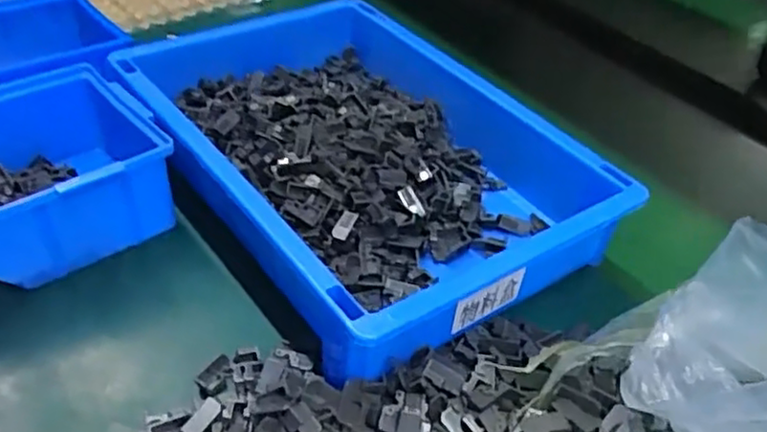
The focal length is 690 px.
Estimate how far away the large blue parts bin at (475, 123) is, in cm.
45.5
